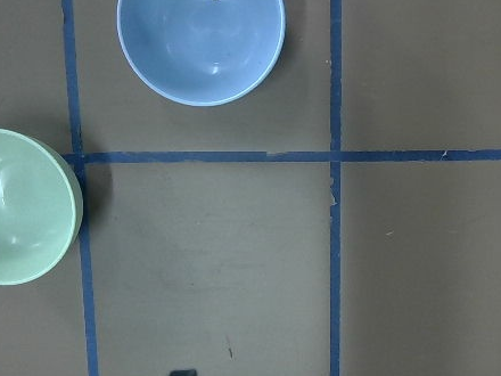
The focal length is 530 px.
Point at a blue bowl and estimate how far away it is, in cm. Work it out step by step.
Pixel: (199, 5)
Endpoints: (117, 18), (284, 18)
Apparent size = 284 - 117 = 167 px
Real size ≈ 13.3 cm
Distance = focal length × real size / apparent size = 530 × 13.3 / 167 = 42.2 cm
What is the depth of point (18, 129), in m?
0.494
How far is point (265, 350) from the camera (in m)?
0.521
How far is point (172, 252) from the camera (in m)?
0.508
